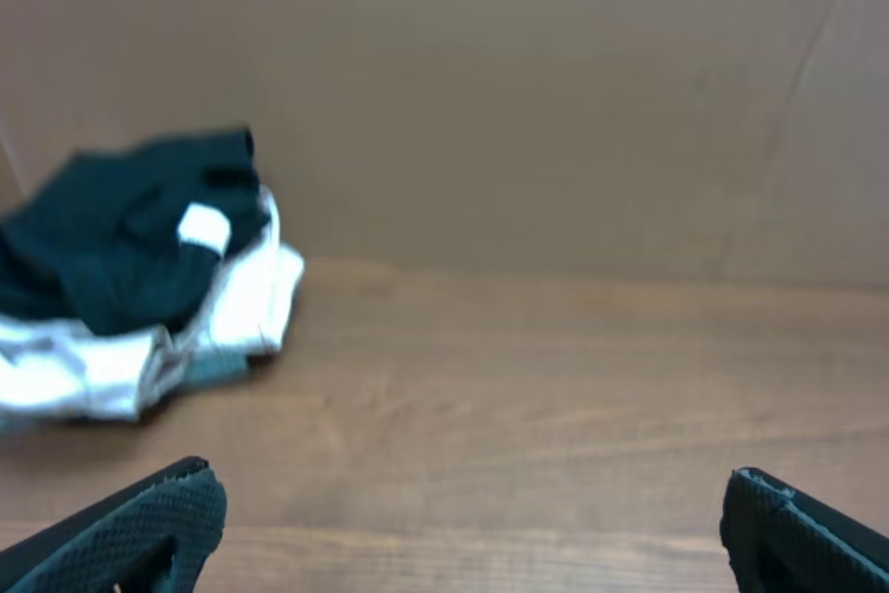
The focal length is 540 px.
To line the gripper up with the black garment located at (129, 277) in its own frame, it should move 0.229 m left and 0.072 m down.
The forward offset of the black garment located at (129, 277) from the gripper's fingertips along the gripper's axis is 0.254 m.
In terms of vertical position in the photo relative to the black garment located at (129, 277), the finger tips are further down.
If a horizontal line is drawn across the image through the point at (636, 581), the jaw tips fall above it.
